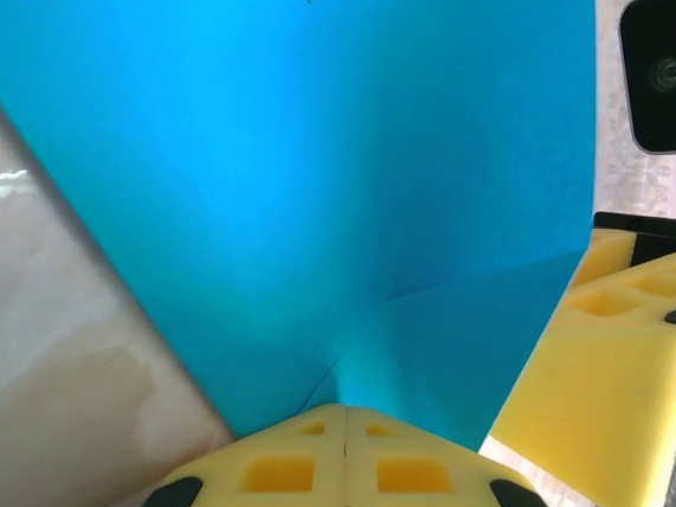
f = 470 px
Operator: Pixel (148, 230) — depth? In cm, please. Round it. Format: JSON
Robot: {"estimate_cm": 6}
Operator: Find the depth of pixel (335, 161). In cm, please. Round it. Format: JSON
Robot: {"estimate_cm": 8}
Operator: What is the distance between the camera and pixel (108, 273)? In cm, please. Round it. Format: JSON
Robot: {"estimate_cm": 6}
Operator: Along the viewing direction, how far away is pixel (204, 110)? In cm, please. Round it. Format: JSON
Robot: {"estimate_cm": 7}
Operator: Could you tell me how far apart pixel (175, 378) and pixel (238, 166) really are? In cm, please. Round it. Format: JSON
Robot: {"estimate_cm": 3}
